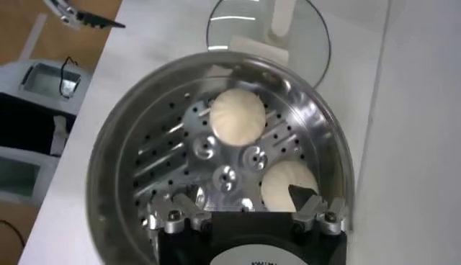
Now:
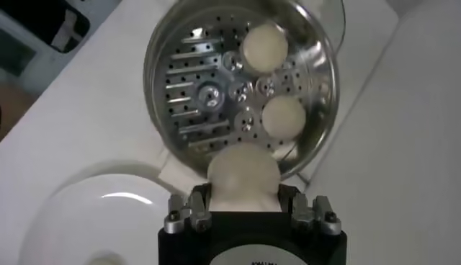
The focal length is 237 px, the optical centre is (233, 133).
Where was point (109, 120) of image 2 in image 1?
hidden
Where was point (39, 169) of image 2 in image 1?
out of view
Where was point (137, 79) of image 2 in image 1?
hidden
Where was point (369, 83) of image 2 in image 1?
[380, 81]
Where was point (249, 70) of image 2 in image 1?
[228, 147]
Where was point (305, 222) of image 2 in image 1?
on the gripper
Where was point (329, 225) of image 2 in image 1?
on the gripper
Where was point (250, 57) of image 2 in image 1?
[222, 136]
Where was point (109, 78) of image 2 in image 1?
hidden
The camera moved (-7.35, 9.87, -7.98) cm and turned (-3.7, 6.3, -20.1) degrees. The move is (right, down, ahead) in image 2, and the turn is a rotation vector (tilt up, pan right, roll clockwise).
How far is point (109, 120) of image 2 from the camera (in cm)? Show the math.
Same point in image 1: hidden, so can't triangulate
Depth ≈ 48.7 cm
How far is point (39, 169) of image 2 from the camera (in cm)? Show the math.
Same point in image 1: out of view, so can't triangulate
Depth ≈ 45.2 cm
